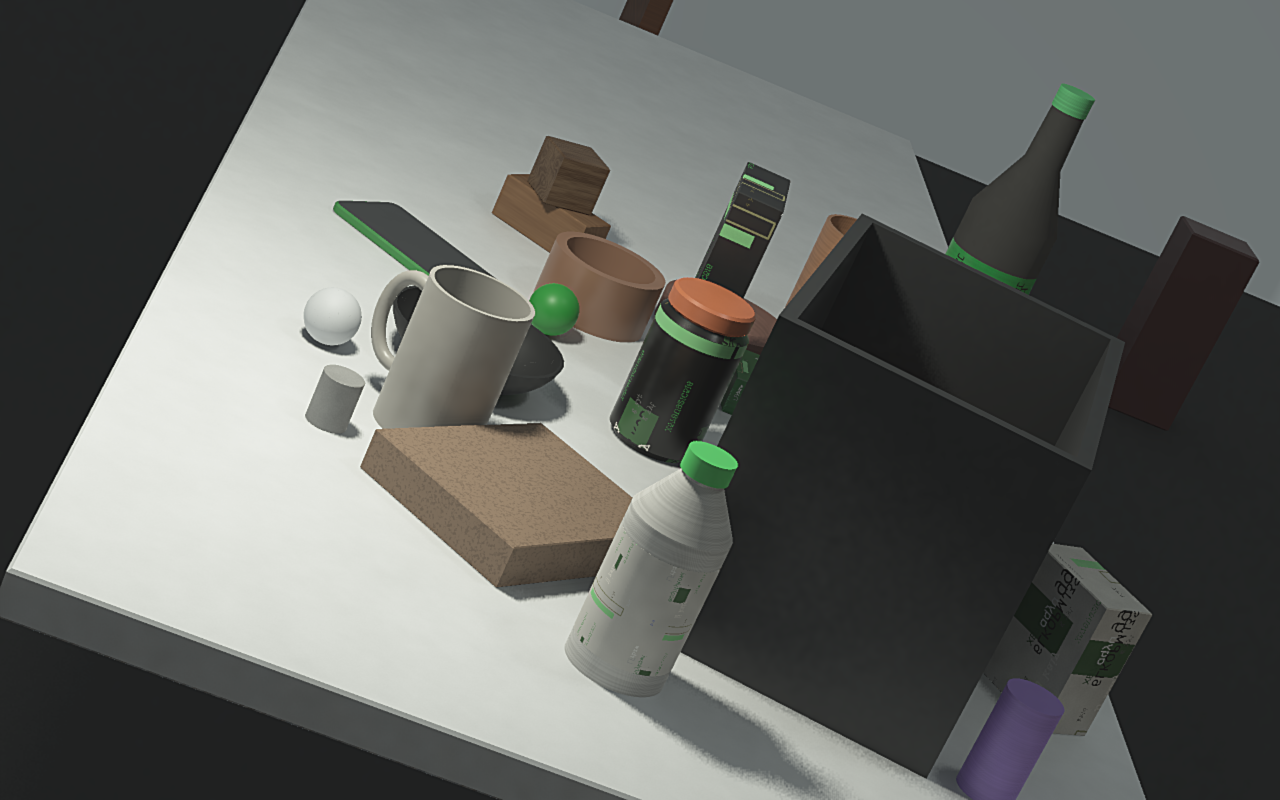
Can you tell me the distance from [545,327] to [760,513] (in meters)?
0.456

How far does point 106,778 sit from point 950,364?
1157mm

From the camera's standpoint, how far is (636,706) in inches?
57.45

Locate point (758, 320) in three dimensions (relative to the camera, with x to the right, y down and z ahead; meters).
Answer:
(0.099, -0.066, 2.117)

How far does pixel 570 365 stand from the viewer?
1903 mm

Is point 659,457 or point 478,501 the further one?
point 659,457

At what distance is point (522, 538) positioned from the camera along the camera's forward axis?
1.527 metres

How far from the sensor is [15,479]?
301.2 cm

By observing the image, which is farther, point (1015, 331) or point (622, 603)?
point (1015, 331)

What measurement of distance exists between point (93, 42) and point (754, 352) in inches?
110.44

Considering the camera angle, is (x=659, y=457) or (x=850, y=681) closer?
(x=850, y=681)

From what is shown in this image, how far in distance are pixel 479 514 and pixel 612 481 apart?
0.152 metres

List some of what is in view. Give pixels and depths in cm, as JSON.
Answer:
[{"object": "bottle", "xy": [656, 577], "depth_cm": 143.7}]

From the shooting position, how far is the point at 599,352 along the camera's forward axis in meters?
1.954

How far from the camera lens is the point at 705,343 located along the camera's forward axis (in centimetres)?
176.6

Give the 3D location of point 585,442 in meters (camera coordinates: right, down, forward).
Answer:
(-0.038, 0.030, 1.781)

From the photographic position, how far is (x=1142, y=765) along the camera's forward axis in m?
3.608

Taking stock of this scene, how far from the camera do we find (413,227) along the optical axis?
2010mm
